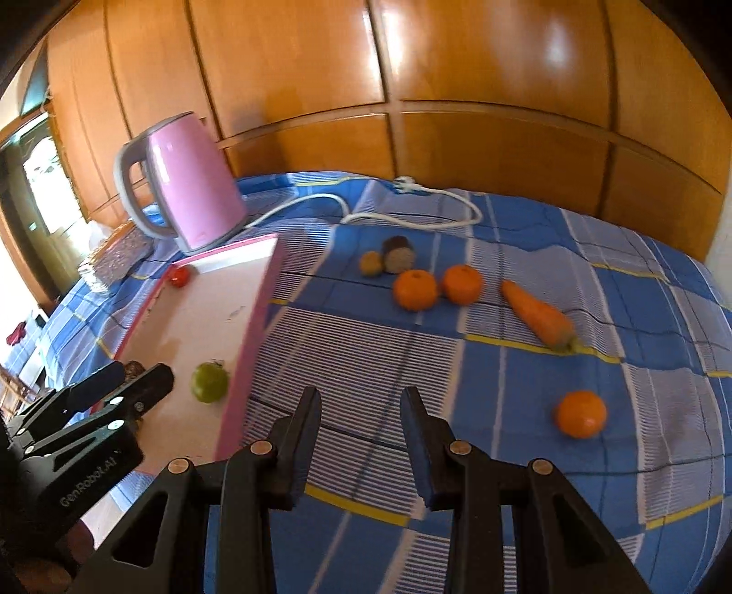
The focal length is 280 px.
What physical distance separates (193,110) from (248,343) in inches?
24.20

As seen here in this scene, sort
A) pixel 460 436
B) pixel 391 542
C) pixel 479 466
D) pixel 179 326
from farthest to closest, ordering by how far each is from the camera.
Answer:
pixel 179 326
pixel 460 436
pixel 391 542
pixel 479 466

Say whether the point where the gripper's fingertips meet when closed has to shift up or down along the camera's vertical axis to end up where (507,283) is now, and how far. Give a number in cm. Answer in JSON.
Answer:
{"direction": "up", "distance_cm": 7.1}

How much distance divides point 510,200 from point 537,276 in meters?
0.188

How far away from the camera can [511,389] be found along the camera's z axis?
0.184m

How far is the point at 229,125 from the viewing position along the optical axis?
45.0 cm

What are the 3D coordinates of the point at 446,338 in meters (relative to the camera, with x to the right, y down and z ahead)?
(0.073, 0.017, 0.231)

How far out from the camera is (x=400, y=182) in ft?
1.457

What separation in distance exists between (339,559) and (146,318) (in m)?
0.342

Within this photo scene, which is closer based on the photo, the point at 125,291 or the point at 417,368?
the point at 417,368

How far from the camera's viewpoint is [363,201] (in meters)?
0.414

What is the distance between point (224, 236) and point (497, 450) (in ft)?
1.511

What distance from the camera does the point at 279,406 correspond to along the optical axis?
0.201 meters

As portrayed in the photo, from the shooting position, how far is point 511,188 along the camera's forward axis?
0.394 m

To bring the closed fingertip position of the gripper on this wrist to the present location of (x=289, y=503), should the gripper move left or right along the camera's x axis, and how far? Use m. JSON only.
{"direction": "left", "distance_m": 0.020}

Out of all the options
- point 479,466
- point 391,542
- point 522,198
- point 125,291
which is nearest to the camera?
point 479,466

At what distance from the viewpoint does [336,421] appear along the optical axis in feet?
0.616

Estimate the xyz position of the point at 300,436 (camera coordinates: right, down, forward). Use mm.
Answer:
(-19, 38, 85)

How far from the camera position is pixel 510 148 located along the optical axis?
345 millimetres

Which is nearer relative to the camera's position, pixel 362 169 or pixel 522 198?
pixel 522 198

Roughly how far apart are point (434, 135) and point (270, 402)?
449 millimetres

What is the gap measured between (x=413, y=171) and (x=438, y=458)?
1.573 ft

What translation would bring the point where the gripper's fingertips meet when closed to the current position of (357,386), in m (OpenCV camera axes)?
(-0.003, 0.014, 0.079)

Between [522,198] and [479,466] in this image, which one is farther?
[522,198]

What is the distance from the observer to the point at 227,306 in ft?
0.964

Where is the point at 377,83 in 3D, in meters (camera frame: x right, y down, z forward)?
(0.030, -0.380, 0.337)

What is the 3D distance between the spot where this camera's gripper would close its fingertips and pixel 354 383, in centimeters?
8.1
